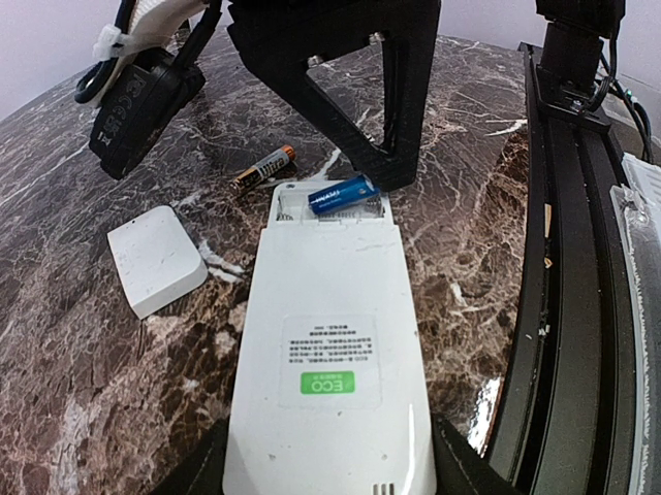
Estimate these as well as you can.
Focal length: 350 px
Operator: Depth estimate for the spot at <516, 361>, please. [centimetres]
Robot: 11.0 cm
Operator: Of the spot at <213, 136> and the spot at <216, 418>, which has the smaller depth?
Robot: the spot at <216, 418>
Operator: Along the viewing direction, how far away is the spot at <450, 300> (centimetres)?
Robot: 13.0 cm
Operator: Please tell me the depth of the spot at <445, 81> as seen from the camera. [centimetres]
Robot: 28.8 cm
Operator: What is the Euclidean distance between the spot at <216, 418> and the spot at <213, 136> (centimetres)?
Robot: 19.0 cm
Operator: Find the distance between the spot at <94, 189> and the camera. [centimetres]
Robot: 20.1 cm
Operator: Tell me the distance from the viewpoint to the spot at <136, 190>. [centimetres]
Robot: 19.5 cm
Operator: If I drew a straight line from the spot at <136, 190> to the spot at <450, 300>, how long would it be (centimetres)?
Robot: 18.4 cm
